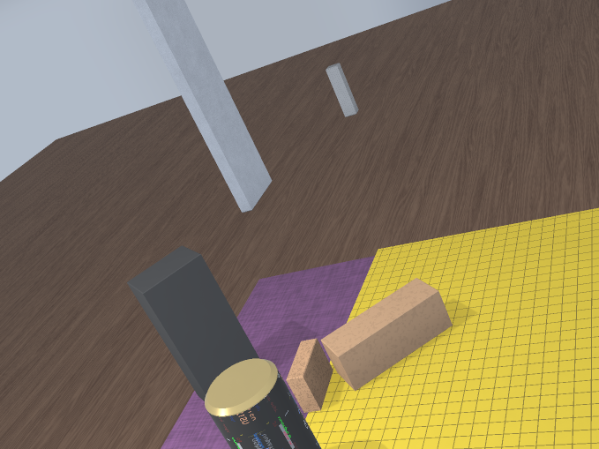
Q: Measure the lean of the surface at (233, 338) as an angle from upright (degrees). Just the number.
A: 0
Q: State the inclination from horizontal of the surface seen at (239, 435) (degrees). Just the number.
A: 90
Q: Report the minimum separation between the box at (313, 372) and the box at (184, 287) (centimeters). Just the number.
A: 7.0
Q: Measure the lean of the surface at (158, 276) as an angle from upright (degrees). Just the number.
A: 89
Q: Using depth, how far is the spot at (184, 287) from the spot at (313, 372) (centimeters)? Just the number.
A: 15.8
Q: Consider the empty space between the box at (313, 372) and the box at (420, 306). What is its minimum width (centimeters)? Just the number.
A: 0.6
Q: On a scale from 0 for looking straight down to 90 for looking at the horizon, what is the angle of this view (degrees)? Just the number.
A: 67
